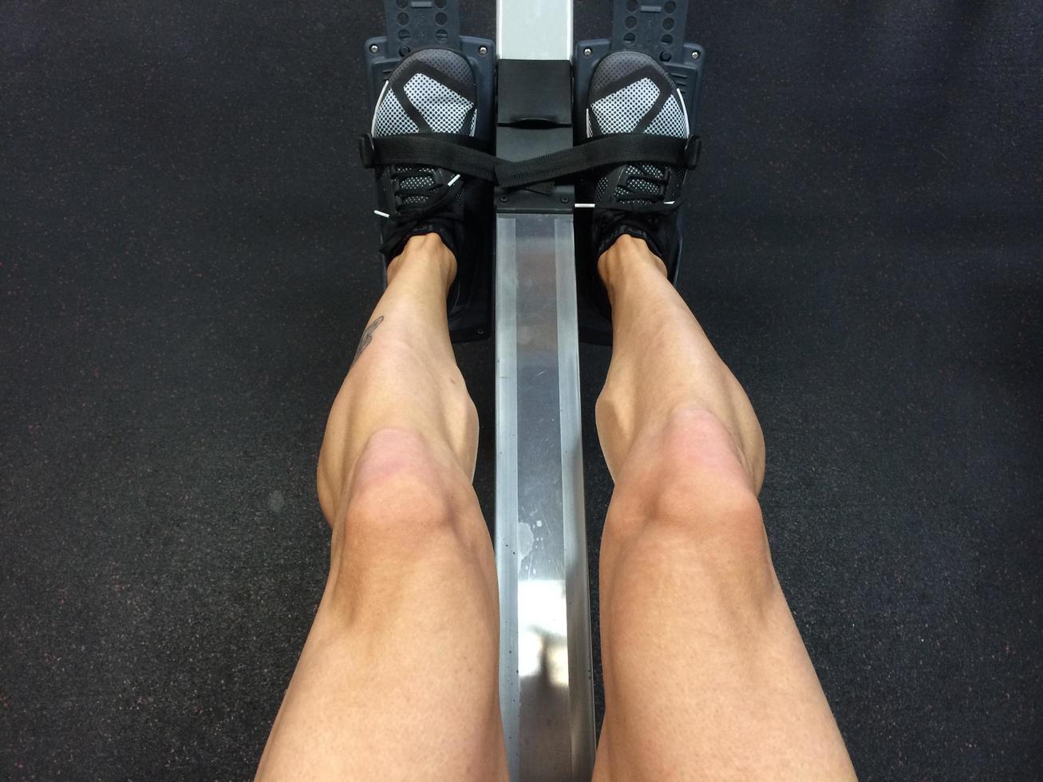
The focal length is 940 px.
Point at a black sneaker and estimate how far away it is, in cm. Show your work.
Location: (638, 180)
Opposite edges: (610, 316), (635, 53)
Apparent size = sqrt((635 - 610)^2 + (316 - 53)^2) = 264 px
Real size: about 24.5 cm
Distance from the camera = focal length * real size / apparent size = 940 * 24.5 / 264 = 87.2 cm
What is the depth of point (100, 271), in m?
1.016
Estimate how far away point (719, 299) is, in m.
1.023
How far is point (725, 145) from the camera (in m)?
1.114
